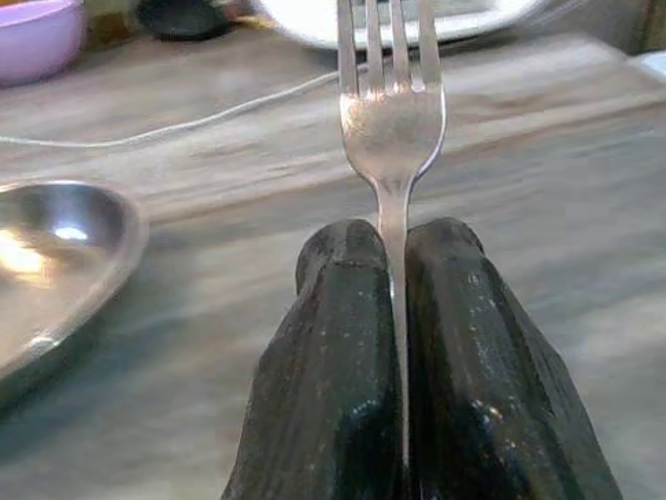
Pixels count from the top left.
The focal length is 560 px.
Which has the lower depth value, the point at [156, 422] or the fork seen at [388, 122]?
The fork seen at [388, 122].
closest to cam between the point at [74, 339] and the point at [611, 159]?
The point at [74, 339].
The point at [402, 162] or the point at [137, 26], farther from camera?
The point at [137, 26].
